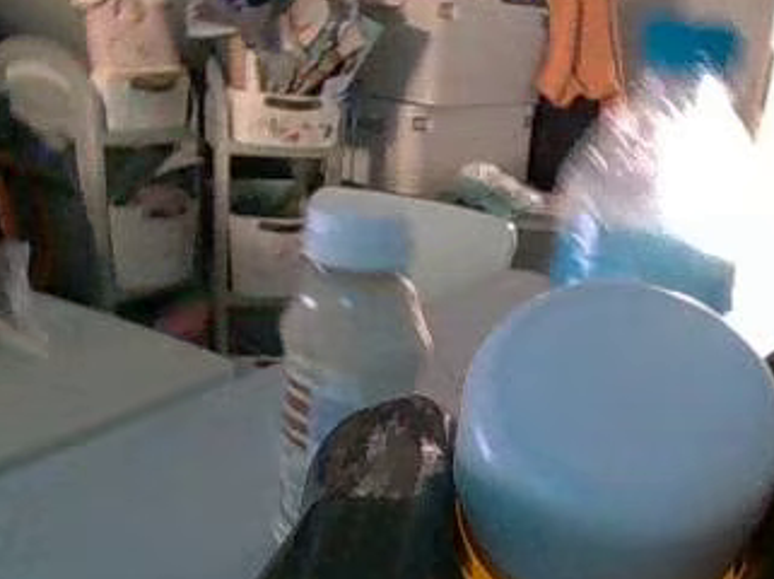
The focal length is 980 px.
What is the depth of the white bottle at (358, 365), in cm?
33.6
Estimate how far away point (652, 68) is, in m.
0.289
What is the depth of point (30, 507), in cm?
38.8
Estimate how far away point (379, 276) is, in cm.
33.2
